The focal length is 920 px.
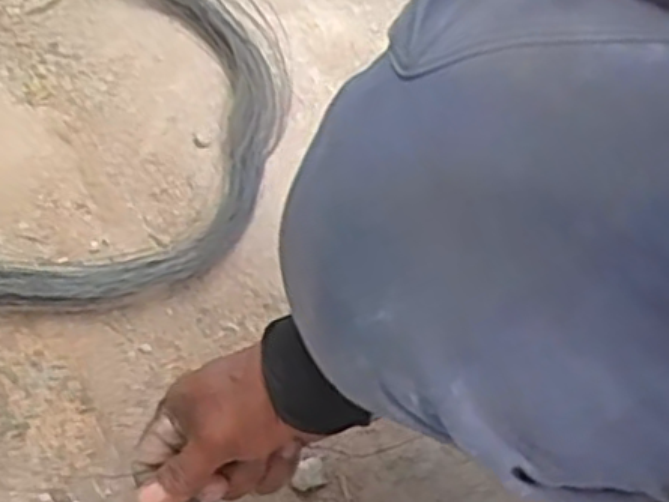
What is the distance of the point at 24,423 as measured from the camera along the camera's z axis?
0.627m

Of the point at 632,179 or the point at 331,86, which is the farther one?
the point at 331,86

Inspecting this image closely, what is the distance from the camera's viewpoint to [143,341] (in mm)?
698

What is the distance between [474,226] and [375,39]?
2.463 ft

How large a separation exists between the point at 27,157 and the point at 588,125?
0.667 m

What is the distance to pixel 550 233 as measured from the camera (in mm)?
227

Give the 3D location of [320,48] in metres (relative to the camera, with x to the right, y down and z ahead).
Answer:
(-0.015, -0.197, 0.940)

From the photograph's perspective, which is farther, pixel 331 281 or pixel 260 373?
pixel 260 373

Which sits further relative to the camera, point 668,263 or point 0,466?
point 0,466

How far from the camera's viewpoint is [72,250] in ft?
2.416

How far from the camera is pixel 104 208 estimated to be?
0.784 meters

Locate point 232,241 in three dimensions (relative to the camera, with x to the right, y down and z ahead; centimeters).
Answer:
(-8.3, -0.7, 74.5)

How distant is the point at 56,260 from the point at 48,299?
6.1 centimetres

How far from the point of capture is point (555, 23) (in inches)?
9.81

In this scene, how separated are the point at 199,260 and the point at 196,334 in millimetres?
60

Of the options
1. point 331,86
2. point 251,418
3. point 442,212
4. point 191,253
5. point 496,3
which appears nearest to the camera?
point 442,212

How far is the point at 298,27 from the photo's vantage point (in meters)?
0.963

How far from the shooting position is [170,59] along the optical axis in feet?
2.971

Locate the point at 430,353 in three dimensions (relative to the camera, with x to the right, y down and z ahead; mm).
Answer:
(24, 26, 233)

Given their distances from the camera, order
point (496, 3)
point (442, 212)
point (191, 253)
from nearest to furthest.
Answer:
point (442, 212)
point (496, 3)
point (191, 253)

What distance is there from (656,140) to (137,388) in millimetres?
505

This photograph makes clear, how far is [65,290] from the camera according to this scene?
677 mm

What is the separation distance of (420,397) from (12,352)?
0.499 metres
